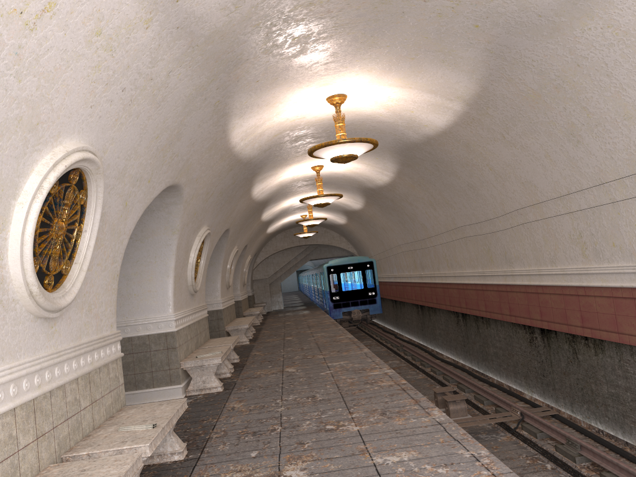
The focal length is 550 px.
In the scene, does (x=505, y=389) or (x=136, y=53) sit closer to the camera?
(x=136, y=53)

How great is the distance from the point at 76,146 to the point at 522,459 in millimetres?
6495

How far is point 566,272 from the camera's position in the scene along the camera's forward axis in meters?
7.62

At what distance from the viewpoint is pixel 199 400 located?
302 inches

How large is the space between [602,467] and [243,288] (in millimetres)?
16398

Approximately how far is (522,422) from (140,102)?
23.2 ft

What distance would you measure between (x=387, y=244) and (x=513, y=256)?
9.97 metres

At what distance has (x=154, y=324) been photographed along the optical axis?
8095 mm

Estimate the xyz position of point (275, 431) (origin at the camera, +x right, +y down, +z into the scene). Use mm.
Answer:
(-435, 1978, 5631)

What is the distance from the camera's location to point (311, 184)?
14949 mm

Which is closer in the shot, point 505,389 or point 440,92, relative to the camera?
point 440,92

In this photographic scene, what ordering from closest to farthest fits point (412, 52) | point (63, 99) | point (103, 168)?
point (63, 99) → point (103, 168) → point (412, 52)

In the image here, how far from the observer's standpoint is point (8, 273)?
329cm

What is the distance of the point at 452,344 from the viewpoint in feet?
45.7

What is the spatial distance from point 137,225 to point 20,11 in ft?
17.3

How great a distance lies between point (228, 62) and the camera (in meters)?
5.22

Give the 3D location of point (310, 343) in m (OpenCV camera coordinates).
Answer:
(-0.16, 2.41, 12.62)

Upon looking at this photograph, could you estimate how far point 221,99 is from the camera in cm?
595

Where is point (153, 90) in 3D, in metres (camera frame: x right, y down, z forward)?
(-1.34, -1.20, 4.48)

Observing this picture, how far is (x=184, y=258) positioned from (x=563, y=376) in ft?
20.1

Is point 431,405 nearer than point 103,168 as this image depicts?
No

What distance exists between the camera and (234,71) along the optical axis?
217 inches

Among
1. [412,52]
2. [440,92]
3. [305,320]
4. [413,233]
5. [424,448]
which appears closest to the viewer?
[424,448]
